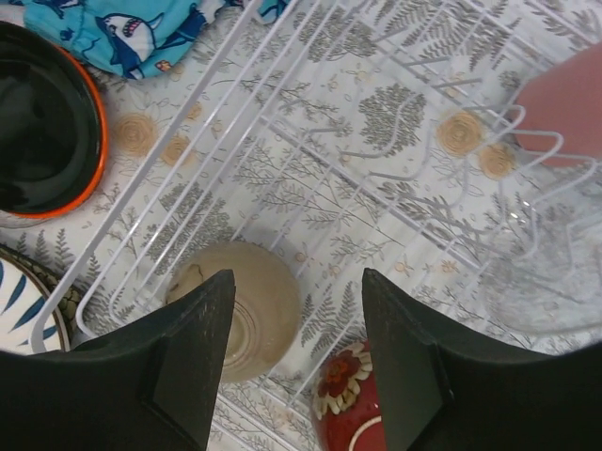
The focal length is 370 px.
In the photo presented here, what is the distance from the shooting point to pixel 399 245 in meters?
0.326

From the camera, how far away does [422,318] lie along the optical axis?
0.305 ft

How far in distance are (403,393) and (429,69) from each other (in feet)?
0.995

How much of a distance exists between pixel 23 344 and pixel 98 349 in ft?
1.063

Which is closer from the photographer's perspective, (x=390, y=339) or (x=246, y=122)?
(x=390, y=339)

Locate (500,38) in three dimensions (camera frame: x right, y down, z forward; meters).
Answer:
(0.172, -0.166, 0.316)

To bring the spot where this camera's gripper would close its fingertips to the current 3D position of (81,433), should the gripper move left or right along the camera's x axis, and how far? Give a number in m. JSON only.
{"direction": "left", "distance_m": 0.030}

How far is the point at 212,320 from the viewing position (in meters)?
0.110

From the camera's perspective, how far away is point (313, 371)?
0.330m

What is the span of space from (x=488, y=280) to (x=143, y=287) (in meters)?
0.310

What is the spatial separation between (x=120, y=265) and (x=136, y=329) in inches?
11.09

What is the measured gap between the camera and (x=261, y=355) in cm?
25.3

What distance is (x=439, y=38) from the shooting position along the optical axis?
12.51 inches

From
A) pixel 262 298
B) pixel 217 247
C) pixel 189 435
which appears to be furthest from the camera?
pixel 217 247

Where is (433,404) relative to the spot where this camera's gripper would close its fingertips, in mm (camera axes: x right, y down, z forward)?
(26, 14, -80)

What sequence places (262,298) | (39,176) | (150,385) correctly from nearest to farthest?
(150,385), (262,298), (39,176)

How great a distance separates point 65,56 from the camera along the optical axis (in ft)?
0.939

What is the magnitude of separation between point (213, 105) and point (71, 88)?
0.114 metres

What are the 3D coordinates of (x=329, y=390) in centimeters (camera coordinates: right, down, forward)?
(2.1, 12.1, 27.8)

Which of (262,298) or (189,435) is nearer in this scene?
(189,435)

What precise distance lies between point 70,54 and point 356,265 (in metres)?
0.295

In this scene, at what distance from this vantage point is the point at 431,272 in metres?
0.325

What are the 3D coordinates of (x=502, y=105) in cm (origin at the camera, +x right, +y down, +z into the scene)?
(17.2, -10.6, 31.2)

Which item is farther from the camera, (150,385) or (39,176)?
(39,176)

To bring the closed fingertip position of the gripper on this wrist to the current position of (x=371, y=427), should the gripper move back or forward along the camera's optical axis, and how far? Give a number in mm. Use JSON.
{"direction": "forward", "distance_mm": 97}

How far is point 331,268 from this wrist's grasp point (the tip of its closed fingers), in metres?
0.182

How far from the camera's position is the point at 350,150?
0.324 metres
